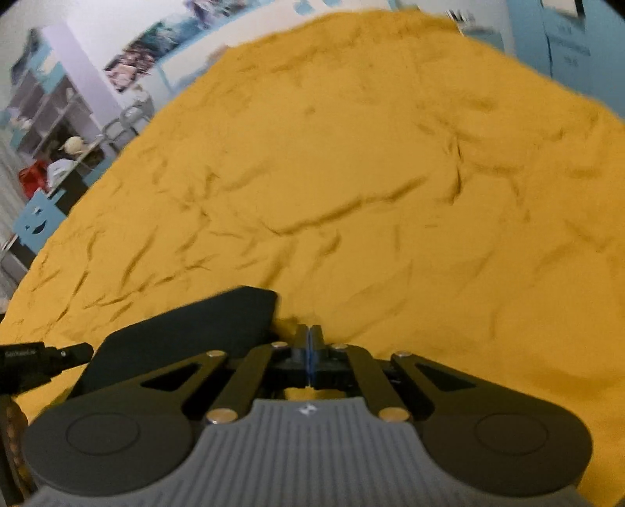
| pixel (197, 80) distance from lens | 112 centimeters |
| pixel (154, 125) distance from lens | 102 centimeters |
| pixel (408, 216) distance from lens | 22 centimeters |
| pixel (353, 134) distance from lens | 34 centimeters |
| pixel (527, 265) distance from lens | 14 centimeters |
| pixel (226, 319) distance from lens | 16 centimeters |
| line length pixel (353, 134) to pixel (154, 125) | 108 centimeters |
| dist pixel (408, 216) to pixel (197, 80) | 136 centimeters |
